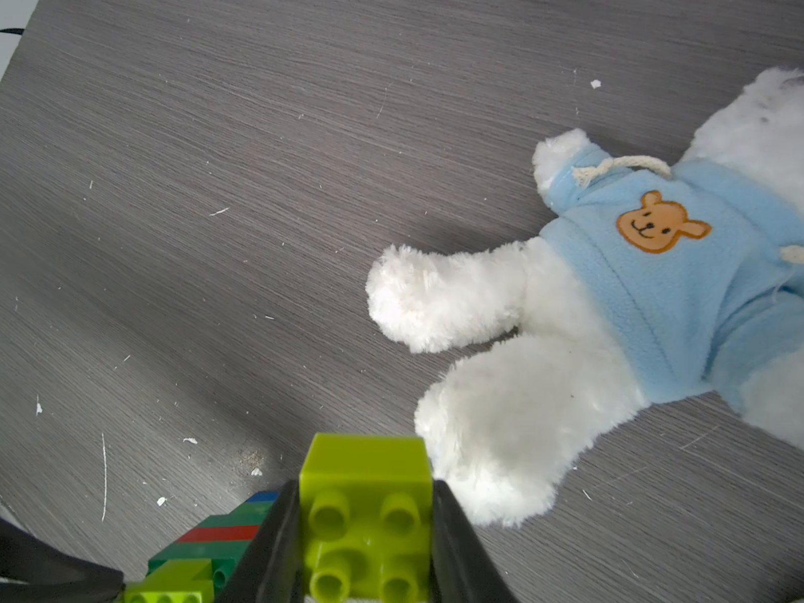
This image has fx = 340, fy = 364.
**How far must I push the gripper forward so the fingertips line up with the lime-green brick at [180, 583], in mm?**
36

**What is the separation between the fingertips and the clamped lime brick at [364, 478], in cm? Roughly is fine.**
2

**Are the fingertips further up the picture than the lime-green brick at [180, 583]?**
yes

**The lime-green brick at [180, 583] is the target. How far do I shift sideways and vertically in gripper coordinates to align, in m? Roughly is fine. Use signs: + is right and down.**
[-0.10, 0.12]

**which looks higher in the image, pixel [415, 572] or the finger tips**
the finger tips

